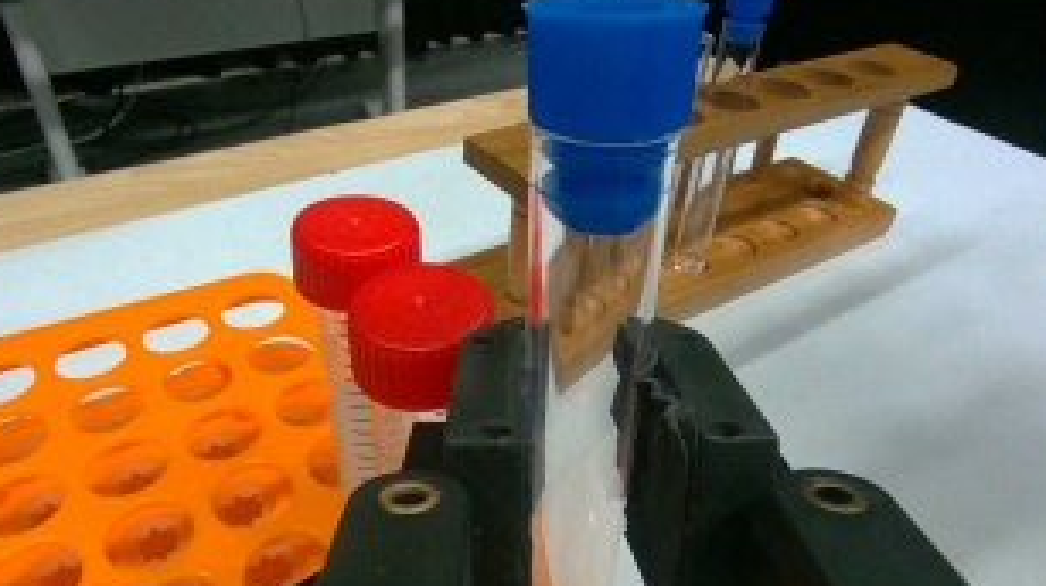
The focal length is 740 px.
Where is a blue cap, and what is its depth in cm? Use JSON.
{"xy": [611, 39], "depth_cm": 5.5}
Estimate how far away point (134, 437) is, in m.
0.18
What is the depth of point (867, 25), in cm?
103.8
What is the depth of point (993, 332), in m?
0.32
